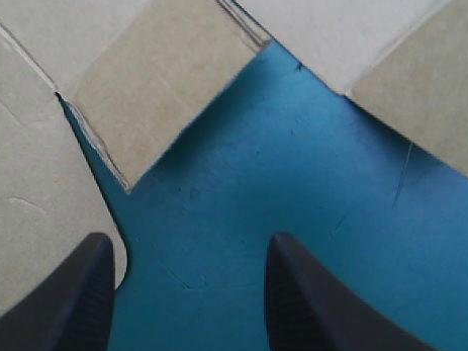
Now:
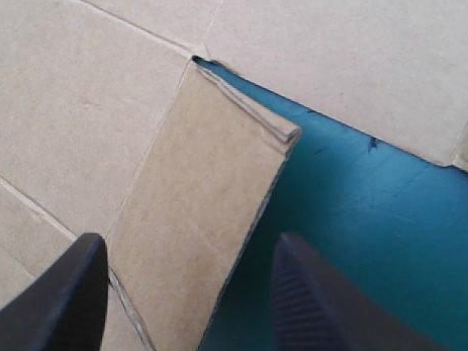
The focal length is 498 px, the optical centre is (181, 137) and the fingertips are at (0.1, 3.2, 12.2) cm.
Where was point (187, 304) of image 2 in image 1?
[150, 135]
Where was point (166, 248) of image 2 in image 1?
[135, 96]
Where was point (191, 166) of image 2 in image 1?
[171, 43]
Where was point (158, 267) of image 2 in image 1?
[125, 109]
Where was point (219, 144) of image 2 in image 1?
[202, 33]
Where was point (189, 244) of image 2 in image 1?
[159, 97]
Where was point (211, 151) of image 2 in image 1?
[194, 37]
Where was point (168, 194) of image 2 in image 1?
[145, 59]
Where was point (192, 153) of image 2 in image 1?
[175, 34]
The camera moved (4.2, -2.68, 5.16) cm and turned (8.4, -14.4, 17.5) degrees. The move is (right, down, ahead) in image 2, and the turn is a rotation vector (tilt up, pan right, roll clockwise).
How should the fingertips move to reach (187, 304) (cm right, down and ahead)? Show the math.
Same point in image 1: (150, 135)
Lens distortion: small
Without the rotation = (150, 135) rotated by (-8.4, 14.4, -17.5) degrees = (287, 199)
Shift in y = 199 - 304 = -105 px
Pixels from centre = 199 - 137 = 62 px
Depth = (focal length * move down - pixels from centre * move ahead) / shift = (498 * (-2.68) - 62 * 5.16) / (-105) = (-1334.64 - 319.92) / (-105) = -1654.56 / (-105) = 15.8 cm
Right of the camera = (x - centre x) * depth / focal length = (187 - 181) * 15.8 / 498 = 0.2 cm
Down from the camera = (y - centre y) * depth / focal length = (304 - 137) * 15.8 / 498 = 5.3 cm
From the fingertips = (right, down, depth) - fingertips = (0.2, 5.3, 15.8) - (0.1, 3.2, 12.2) = (0.1, 2.1, 3.6) cm
Between the fingers? no
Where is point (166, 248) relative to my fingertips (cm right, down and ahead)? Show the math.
Same point in image 1: (135, 96)
Lens distortion: small
Without the rotation = (135, 96) rotated by (-8.4, 14.4, -17.5) degrees = (260, 165)
Shift in x = 260 - 166 = 94 px
Pixels from centre = 260 - 181 = 79 px
Depth = (focal length * move right - pixels from centre * move ahead) / shift = (498 * 4.2 - 79 * 5.16) / 94 = (2091.6 - 407.64) / 94 = 1683.96 / 94 = 17.9 cm
Right of the camera = (x - centre x) * depth / focal length = (166 - 181) * 17.9 / 498 = -0.5 cm
Down from the camera = (y - centre y) * depth / focal length = (248 - 137) * 17.9 / 498 = 4.0 cm
From the fingertips = (right, down, depth) - fingertips = (-0.5, 4.0, 17.9) - (0.1, 3.2, 12.2) = (-0.6, 0.8, 5.7) cm
Between the fingers? no
